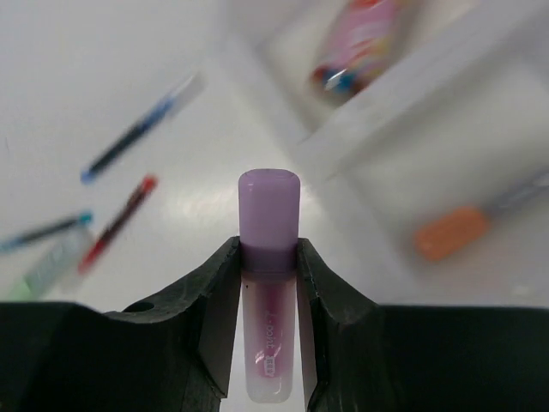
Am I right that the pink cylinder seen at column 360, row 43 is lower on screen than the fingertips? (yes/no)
no
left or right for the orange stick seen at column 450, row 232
right
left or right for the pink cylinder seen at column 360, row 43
right
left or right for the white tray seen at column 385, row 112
right
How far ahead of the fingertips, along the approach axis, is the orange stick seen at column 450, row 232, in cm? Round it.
about 5 centimeters
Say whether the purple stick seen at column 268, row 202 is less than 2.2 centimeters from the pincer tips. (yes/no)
no
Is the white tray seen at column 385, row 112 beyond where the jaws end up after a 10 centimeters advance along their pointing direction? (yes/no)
no
